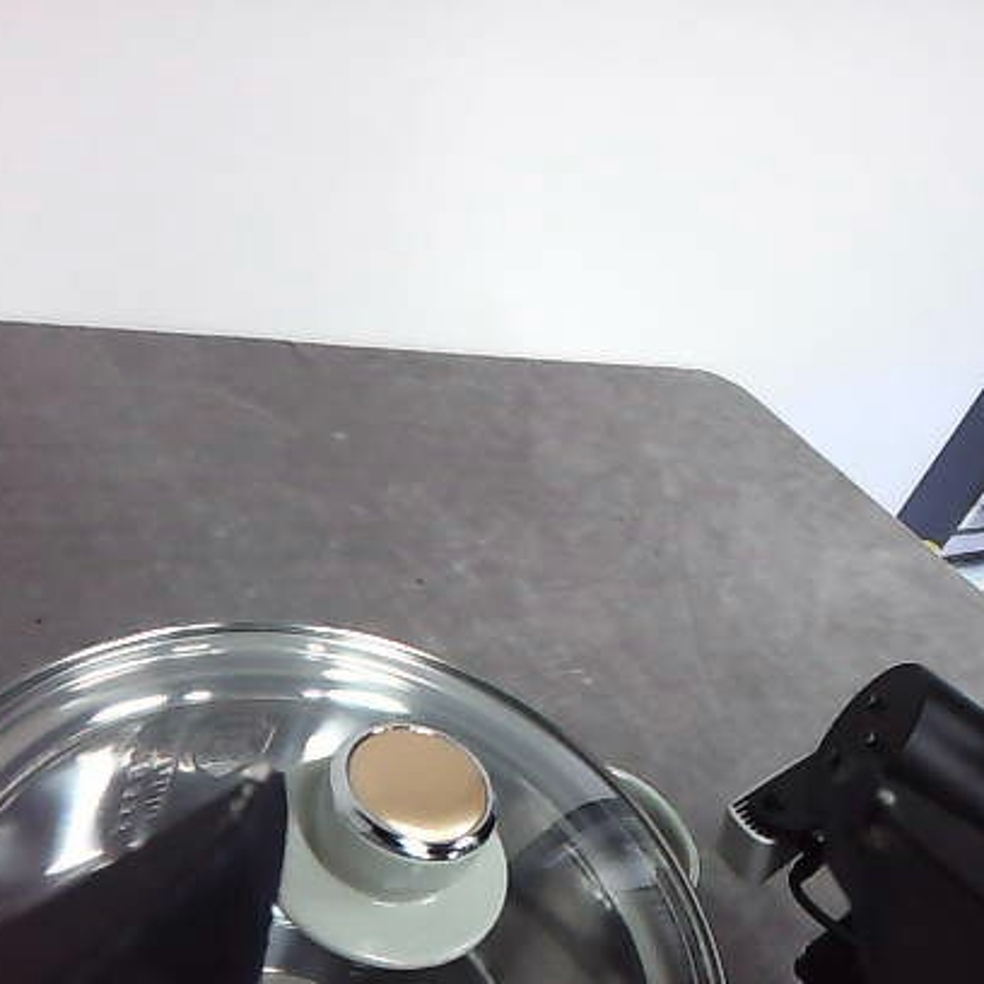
Q: Is the width of the knob larger than 7.6 centimetres? Write 1 for yes and 0 for no.
A: 0
Q: Direction check: does moving the knob to the lid mean going left or right in the image?
A: left
